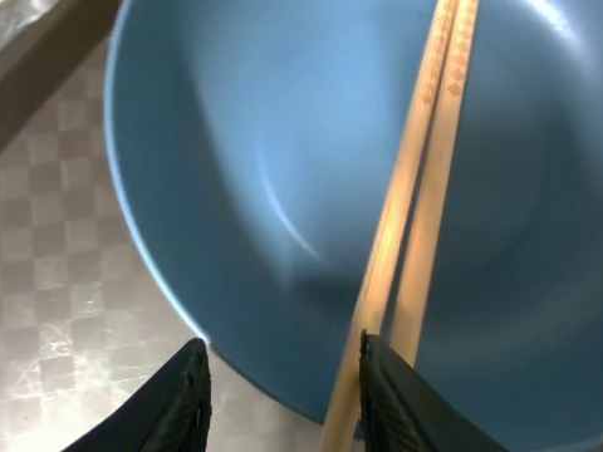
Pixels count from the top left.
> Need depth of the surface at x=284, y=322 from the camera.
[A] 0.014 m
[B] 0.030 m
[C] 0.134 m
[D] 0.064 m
C
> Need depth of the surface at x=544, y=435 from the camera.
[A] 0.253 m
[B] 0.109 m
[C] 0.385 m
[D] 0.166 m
B
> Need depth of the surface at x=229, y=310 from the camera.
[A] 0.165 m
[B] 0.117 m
B
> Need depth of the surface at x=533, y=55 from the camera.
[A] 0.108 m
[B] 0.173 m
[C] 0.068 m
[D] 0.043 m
B
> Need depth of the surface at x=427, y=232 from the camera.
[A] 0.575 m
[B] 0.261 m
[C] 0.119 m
C
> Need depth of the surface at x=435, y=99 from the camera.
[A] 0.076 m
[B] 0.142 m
B
